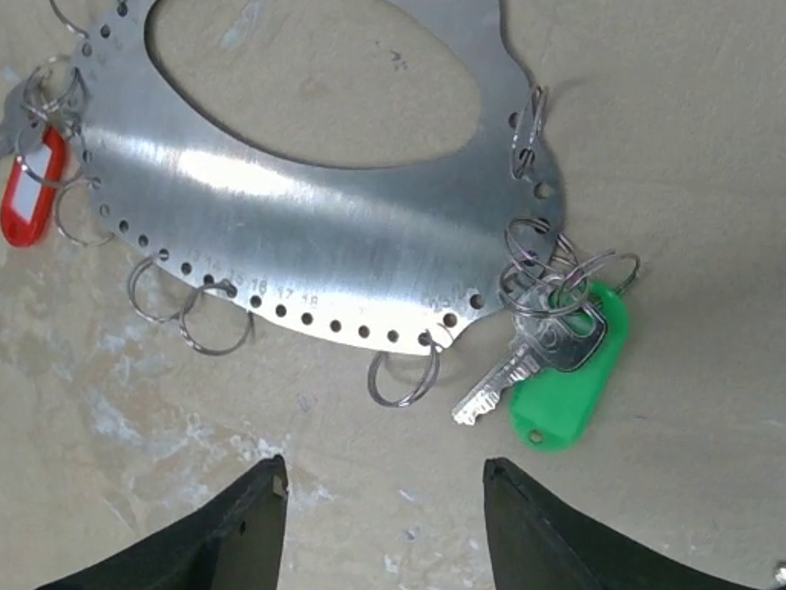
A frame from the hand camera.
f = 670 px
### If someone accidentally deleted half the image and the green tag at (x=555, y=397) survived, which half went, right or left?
Left

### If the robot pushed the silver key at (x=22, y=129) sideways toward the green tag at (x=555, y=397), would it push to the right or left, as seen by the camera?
Right

